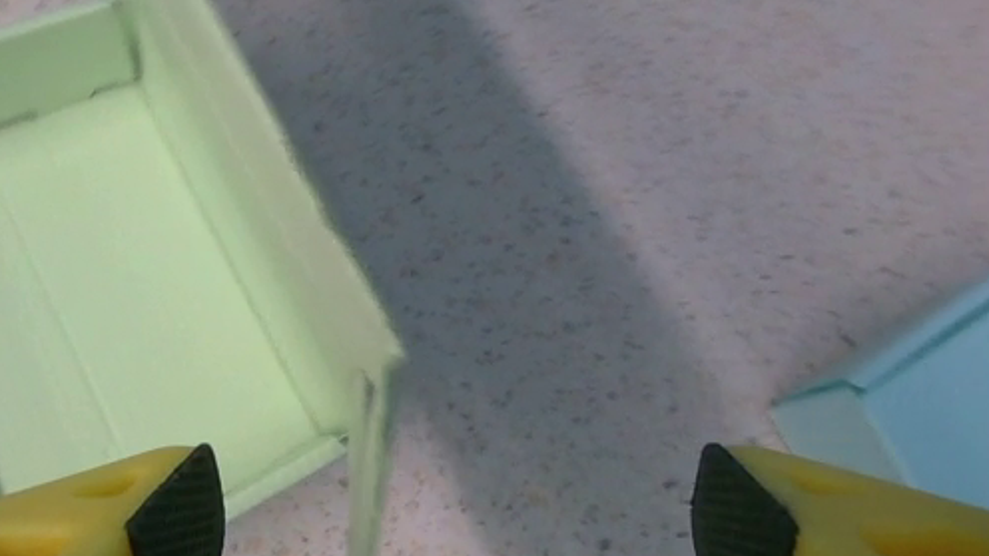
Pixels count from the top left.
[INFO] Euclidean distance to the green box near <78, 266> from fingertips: 196 mm
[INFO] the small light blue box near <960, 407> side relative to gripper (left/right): Right
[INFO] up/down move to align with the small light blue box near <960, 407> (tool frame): Down 102 mm
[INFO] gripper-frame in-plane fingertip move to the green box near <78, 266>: Left 120 mm, down 58 mm
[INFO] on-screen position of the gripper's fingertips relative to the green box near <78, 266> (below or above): Below
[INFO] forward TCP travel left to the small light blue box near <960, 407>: 129 mm
